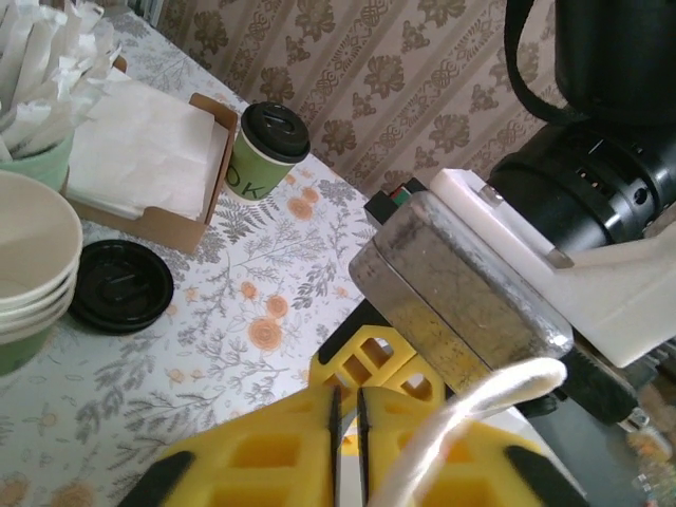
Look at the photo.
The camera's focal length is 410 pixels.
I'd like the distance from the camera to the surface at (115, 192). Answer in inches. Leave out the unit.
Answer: 16.1
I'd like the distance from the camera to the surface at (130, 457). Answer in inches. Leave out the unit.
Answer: 12.9
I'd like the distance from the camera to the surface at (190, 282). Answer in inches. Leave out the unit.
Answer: 17.5
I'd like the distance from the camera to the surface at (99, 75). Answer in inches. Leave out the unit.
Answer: 9.4
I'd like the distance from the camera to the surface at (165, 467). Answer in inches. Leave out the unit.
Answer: 2.4
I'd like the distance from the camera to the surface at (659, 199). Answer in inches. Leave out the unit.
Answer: 5.7
